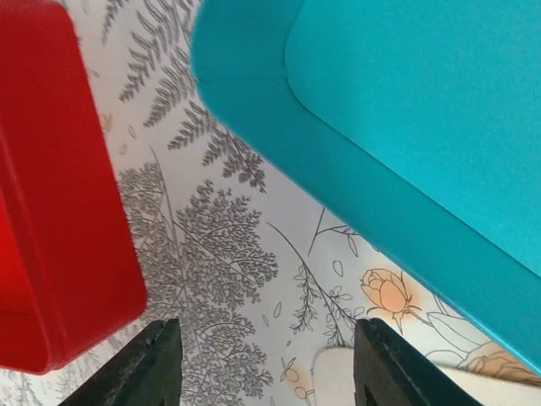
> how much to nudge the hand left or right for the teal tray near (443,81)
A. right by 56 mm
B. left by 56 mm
A.
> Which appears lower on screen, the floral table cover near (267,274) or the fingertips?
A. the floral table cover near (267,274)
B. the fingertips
B.
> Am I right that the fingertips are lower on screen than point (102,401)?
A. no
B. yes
A.
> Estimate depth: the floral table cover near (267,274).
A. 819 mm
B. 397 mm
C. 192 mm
C.
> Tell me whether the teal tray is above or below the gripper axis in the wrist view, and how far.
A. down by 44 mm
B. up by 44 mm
B.
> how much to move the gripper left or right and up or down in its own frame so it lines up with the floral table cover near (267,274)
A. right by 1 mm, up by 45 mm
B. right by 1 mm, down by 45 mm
B.
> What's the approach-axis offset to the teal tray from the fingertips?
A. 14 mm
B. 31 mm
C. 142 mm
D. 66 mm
D.
